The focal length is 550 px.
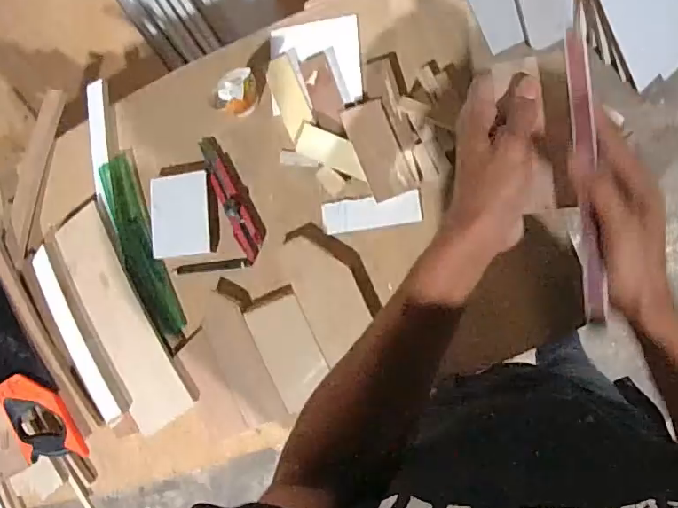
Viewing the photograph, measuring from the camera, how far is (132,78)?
52.86 inches

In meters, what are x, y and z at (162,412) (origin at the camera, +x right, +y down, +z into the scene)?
(-0.253, 0.214, 0.703)

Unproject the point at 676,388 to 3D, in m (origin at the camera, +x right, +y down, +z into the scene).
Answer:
(0.227, 0.101, 0.321)

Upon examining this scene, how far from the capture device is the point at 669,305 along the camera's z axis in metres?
0.328

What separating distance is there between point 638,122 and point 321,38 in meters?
1.018

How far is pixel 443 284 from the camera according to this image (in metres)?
0.381

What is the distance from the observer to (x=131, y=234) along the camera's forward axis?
741 millimetres

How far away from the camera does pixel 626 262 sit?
32.9 centimetres

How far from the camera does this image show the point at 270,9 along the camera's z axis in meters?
1.267

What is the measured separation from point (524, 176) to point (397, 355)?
15.6 cm

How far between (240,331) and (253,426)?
0.122 metres

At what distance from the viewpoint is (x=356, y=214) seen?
672 mm

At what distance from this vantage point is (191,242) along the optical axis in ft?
2.345

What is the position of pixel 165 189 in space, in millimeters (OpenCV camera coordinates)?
(-245, -80, 728)

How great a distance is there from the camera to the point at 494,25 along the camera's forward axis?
122.6 cm
